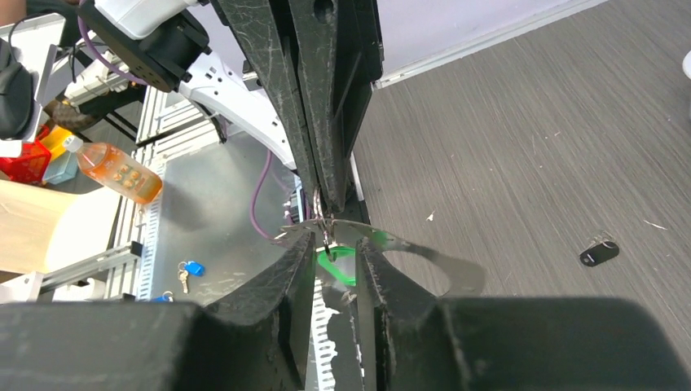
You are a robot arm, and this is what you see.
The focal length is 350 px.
From the camera, how far is the orange bottle? (in centimeters) Just the number.
Answer:
70.7
What's the actual width across the orange bottle? (in centimeters) Just the number.
Answer:
7.8
